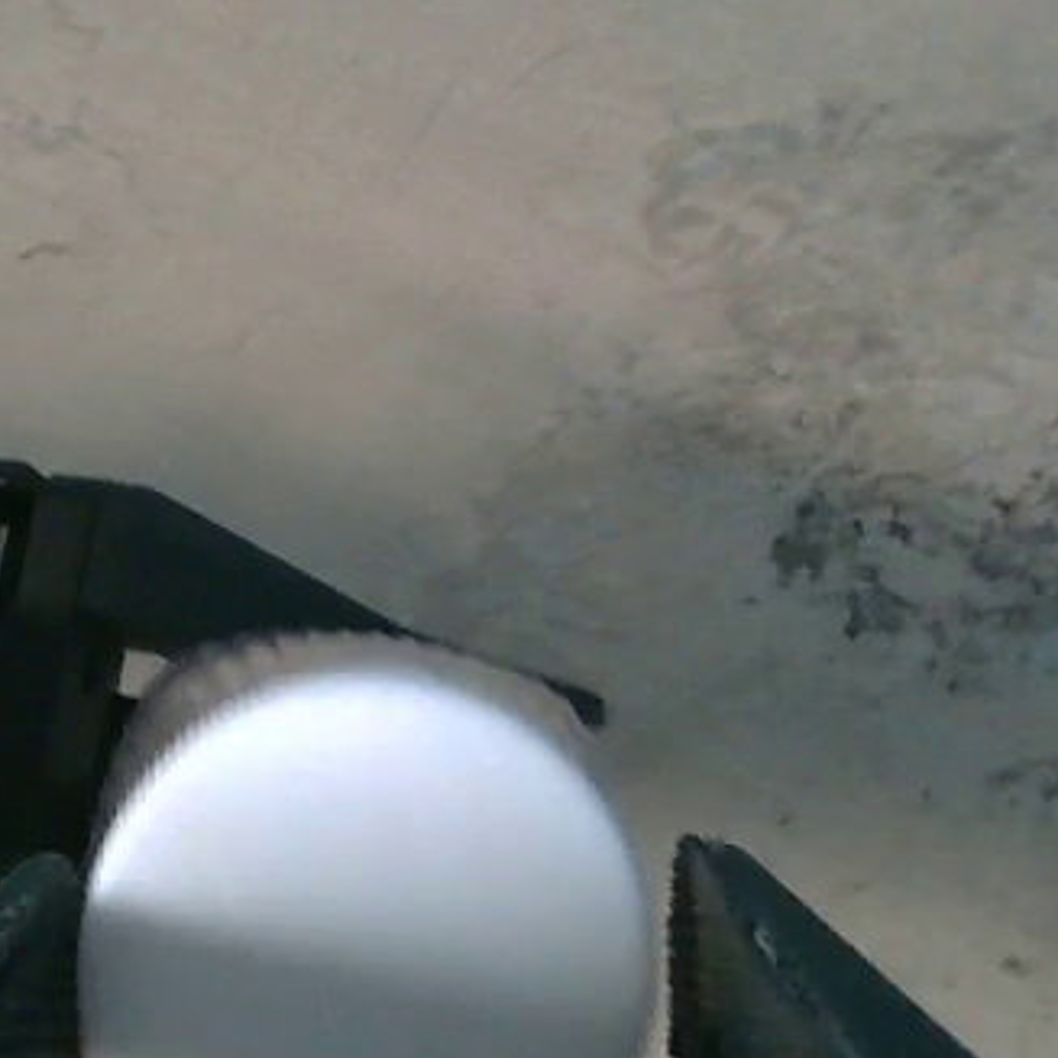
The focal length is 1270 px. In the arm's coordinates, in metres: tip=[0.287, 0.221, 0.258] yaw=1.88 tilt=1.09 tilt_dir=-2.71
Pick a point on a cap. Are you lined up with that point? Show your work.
Cap: at (363, 981)
Spot straight below the gripper: (382, 916)
Offset right in the image ≈ 0.000 m
Offset up in the image ≈ -0.006 m
Image right, in the arm's axes = (cos(yaw), sin(yaw)) = (cos(1.88), sin(1.88)) = (-0.304, 0.953)
Image up, in the arm's axes = (-sin(yaw), cos(yaw)) = (-0.953, -0.304)
Move = offset right × image right + offset up × image up = 0.000 × (-0.304, 0.953) + (-0.006) × (-0.953, -0.304) = (0.006, 0.002) m
Goal = tip + move = (0.287, 0.221) + (0.006, 0.002) = (0.293, 0.223) m
Length of the move = √(0.006² + 0.002²) = 0.006 m
Lined up (within 0.02 m)? 0.006 < 0.02, so yes
